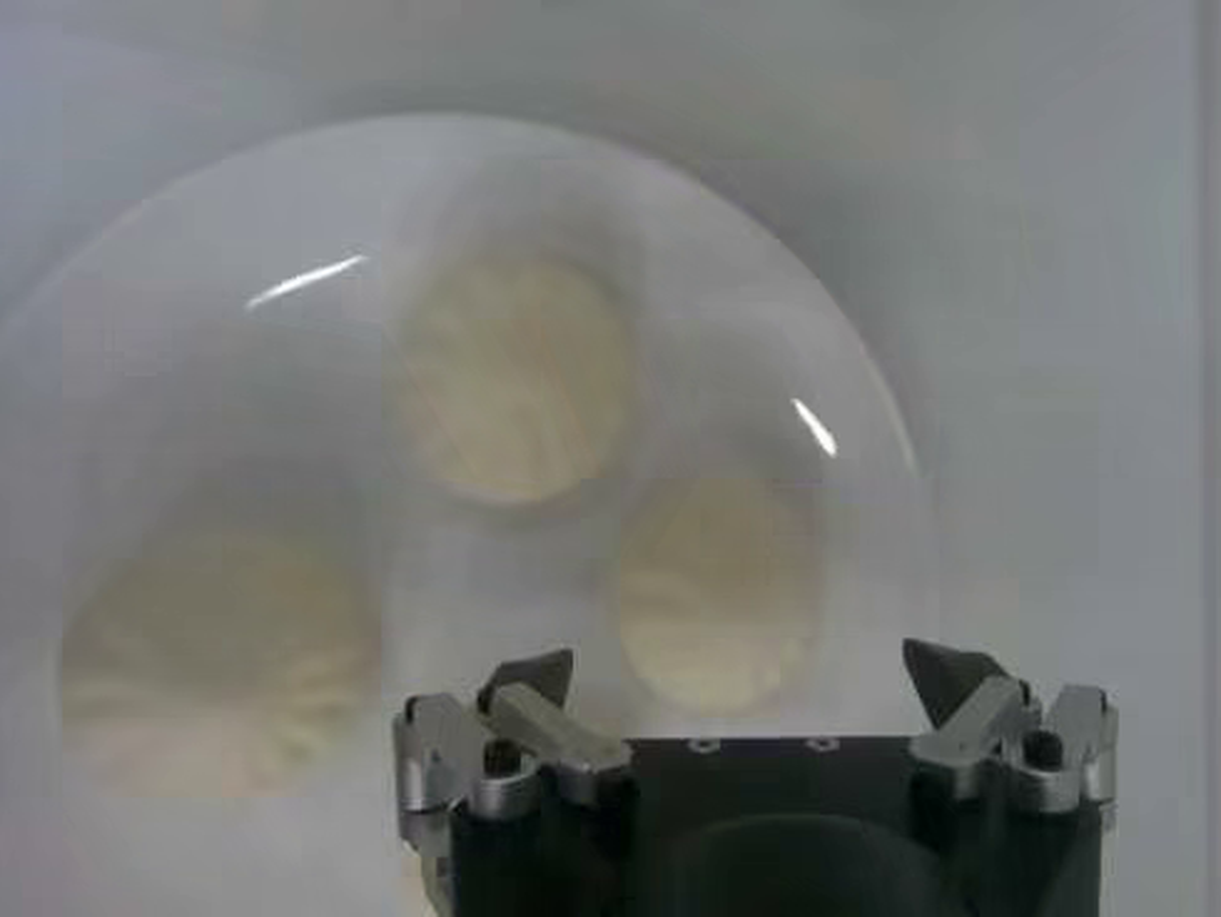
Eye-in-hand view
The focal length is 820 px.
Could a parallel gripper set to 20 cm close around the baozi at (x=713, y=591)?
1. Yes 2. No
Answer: 1
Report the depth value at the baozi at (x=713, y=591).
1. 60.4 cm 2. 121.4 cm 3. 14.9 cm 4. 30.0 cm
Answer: 4
